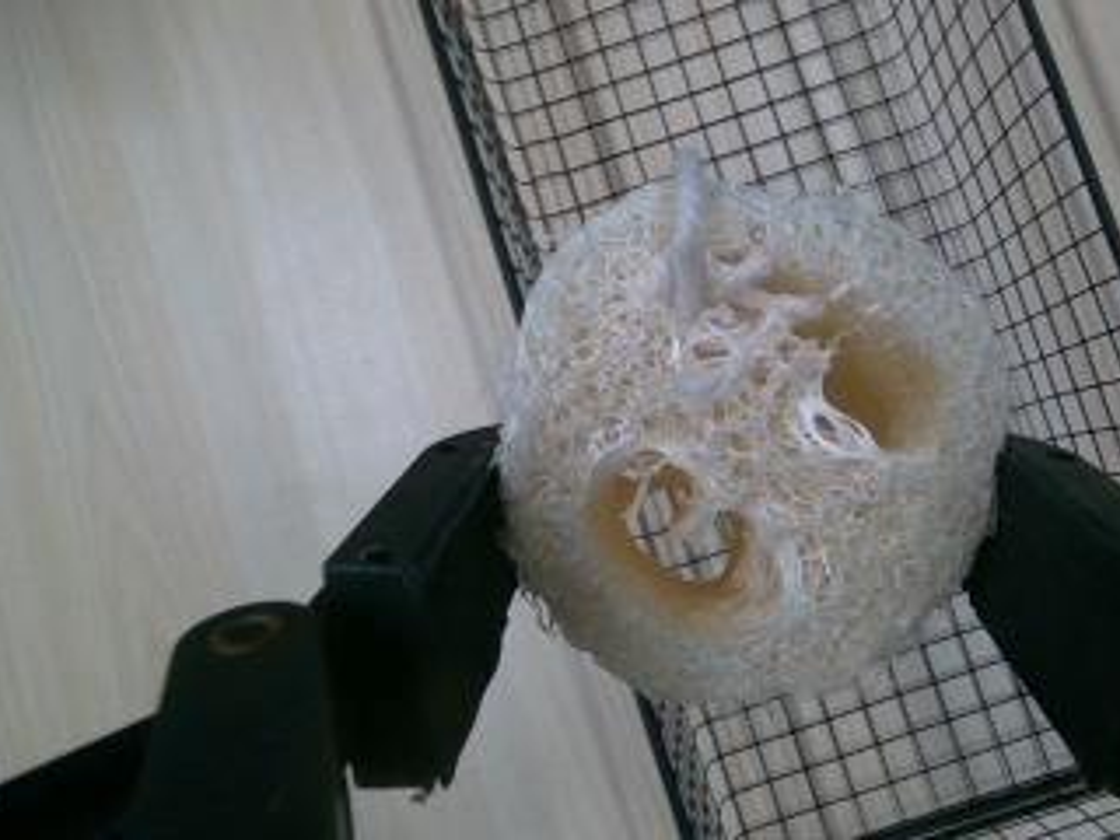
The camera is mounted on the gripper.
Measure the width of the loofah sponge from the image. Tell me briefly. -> The loofah sponge is roughly 5.6 centimetres across.
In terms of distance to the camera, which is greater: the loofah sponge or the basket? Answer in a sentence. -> In this photo, of the loofah sponge and the basket, the more distant one is the basket.
